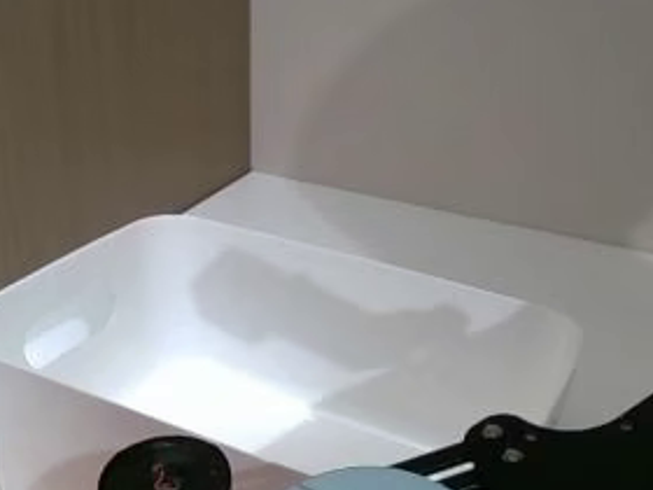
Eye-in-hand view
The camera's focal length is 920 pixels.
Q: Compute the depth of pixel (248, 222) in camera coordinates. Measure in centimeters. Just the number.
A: 88.3
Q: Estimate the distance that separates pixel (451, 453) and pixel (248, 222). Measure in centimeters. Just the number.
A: 65.9
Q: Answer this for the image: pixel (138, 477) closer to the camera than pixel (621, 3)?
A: yes
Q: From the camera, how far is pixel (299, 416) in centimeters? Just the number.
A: 60.7
